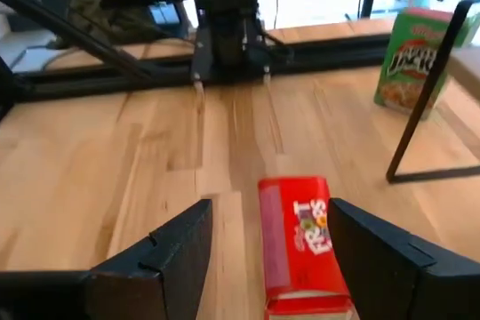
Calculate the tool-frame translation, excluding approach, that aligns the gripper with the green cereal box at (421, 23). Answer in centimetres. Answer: right 17.9 / up 8.6
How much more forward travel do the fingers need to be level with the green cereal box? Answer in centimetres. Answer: 24.7
